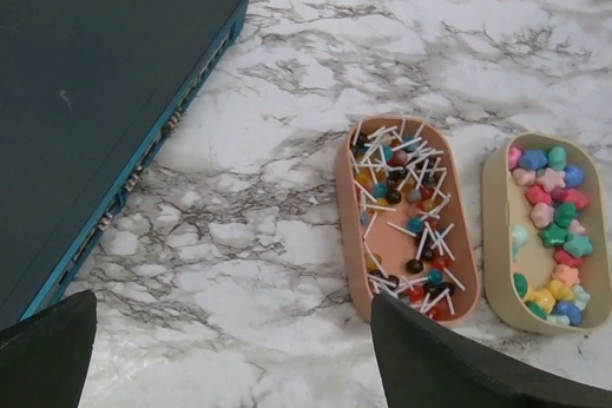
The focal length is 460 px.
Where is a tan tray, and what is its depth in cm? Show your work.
Location: (505, 204)
Edges: (483, 238), (605, 228)
Size in the image = √((605 - 483)² + (238 - 228)²) = 122 px
Real size ≈ 11.2 cm
Distance from the camera = focal length · real size / size in the image = 460 · 11.2 / 122 = 42.2 cm
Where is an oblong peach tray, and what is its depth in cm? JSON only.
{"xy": [389, 243], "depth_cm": 41.9}
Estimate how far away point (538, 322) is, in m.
0.384
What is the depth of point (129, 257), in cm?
38.0
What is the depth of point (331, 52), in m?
0.485
